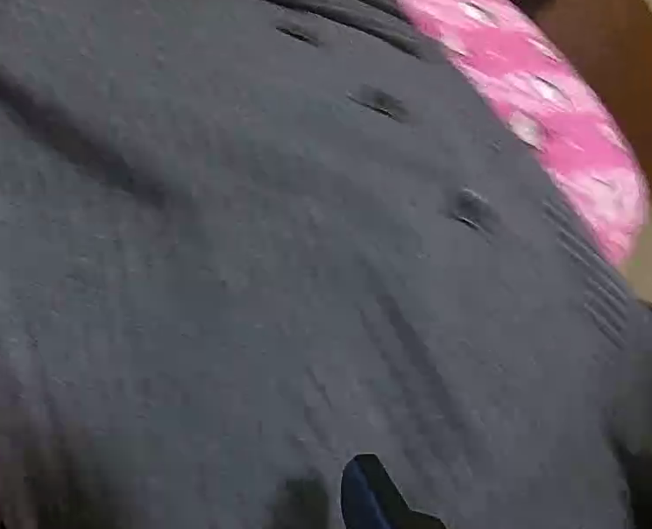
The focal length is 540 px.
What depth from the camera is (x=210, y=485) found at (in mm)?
124

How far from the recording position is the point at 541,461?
0.197 m

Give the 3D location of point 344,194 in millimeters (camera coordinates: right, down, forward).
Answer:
(8, -27, 214)

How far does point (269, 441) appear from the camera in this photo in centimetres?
14.0

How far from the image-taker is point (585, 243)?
0.320 m

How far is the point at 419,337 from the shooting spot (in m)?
0.193

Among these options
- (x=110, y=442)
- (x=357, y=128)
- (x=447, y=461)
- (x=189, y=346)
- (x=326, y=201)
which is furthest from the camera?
(x=357, y=128)

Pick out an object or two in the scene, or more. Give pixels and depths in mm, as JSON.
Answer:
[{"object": "long grey pinstriped buttoned coat", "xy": [206, 218], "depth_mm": 170}]

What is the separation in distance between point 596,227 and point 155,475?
0.543 metres

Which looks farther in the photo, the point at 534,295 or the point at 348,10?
the point at 348,10

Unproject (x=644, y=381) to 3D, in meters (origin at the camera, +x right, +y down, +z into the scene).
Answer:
(0.194, 0.060, 0.278)

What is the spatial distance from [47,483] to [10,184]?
8.9 centimetres

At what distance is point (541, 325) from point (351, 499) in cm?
16.8

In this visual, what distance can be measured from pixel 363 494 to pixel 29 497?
73mm

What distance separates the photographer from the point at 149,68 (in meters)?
0.194

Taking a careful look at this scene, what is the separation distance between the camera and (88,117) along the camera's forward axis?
0.543 feet

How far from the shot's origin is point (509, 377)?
21.1cm

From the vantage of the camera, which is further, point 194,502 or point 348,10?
point 348,10
